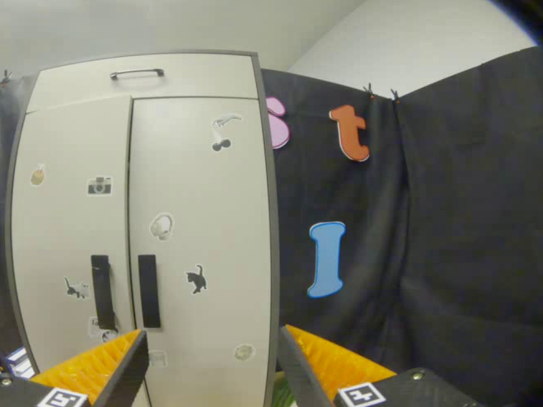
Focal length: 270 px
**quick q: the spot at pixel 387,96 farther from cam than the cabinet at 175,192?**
yes

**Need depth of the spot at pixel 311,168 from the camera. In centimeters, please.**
Depth: 95.8 cm.

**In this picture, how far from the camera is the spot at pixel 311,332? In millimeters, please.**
The spot at pixel 311,332 sits about 920 mm away.

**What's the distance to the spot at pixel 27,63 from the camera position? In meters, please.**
Estimated at 1.132 m.

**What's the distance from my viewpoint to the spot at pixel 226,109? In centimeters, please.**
49.3 cm.

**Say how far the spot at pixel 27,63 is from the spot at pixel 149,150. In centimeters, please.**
Approximately 219.5 cm.

